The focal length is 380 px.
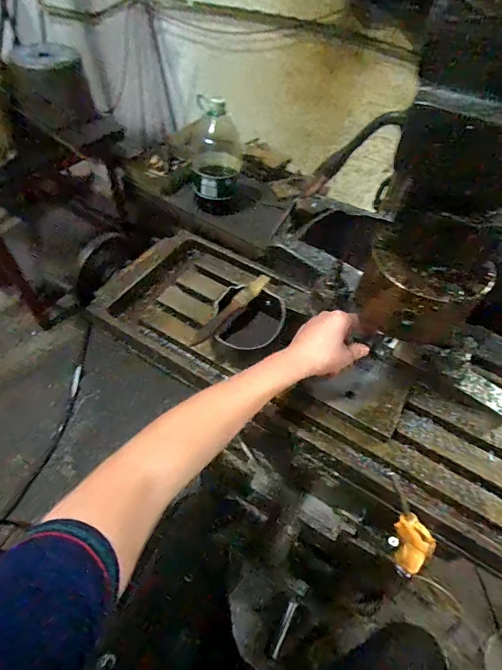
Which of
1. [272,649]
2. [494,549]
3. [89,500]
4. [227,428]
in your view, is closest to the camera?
[89,500]

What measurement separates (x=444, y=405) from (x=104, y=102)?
6.408ft

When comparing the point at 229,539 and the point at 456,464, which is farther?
the point at 229,539

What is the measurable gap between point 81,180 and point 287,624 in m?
1.451

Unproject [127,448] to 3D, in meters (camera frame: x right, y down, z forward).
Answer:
(-0.105, 0.097, 0.326)

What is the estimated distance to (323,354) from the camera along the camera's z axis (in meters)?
0.433

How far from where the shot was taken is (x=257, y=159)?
5.001 ft

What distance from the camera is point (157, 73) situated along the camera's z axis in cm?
178.8

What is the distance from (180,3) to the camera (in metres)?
1.637

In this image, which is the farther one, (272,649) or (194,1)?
(194,1)

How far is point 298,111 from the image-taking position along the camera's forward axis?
1609 millimetres

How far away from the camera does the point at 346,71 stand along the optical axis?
4.852 ft

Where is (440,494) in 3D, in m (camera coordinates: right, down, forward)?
(0.225, 0.189, 0.455)

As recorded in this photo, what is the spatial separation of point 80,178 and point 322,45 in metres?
1.045

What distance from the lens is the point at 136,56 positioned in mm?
1736

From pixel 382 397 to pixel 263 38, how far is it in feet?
5.453

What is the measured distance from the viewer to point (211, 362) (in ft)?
1.847

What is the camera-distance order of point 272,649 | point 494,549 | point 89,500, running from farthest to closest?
point 272,649, point 494,549, point 89,500

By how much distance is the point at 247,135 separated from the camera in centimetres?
171.7

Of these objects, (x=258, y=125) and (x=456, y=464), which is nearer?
(x=456, y=464)

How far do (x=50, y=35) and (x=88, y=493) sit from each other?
2724 mm

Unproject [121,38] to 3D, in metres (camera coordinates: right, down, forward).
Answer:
(-0.567, -1.300, 1.682)

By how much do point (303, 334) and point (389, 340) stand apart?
0.136 meters
